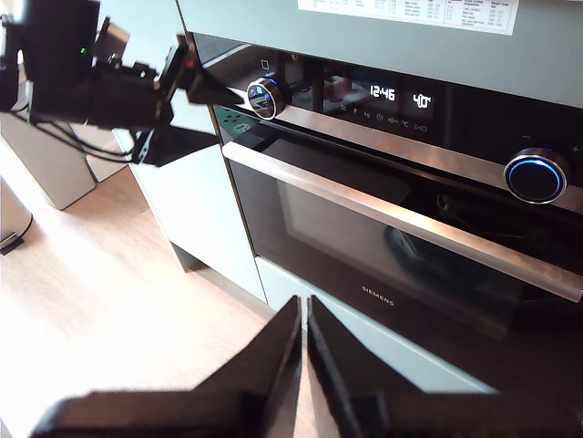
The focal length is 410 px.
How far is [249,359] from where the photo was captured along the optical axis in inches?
3.55

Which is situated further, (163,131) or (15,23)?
(163,131)

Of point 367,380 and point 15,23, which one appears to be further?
point 15,23

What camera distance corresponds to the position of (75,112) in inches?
15.44

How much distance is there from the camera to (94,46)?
1.273 ft

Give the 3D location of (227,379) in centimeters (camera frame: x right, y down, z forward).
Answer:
(-1.4, 3.2, 8.2)

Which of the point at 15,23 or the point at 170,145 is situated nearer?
the point at 15,23

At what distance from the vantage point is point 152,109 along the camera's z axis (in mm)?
435

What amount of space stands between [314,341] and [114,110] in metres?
0.385

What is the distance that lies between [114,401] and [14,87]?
380 millimetres

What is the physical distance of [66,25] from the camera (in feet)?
1.149

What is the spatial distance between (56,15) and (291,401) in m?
0.377

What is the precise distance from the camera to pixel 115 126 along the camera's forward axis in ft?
1.389

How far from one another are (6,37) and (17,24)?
0.015m

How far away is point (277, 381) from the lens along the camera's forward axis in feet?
0.269

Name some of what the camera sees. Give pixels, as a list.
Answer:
- oven (364, 247)

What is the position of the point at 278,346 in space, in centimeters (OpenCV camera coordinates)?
(-0.4, 2.9, 9.6)

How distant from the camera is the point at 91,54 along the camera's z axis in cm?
38.7
